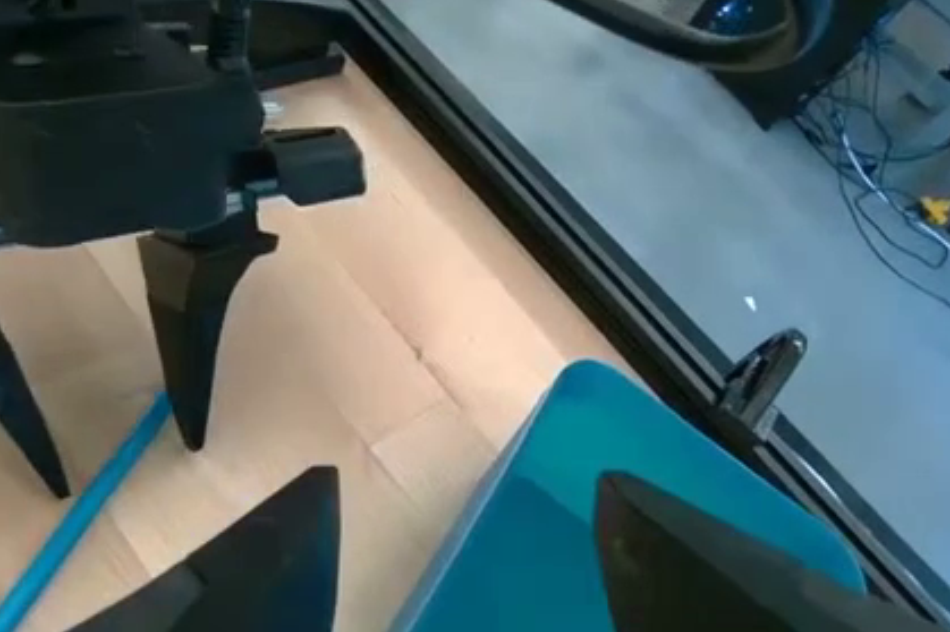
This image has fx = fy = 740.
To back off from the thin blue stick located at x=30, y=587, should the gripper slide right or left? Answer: right
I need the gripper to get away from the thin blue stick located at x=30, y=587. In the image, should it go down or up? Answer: up
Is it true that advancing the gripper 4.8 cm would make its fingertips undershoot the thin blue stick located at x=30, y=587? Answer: Yes
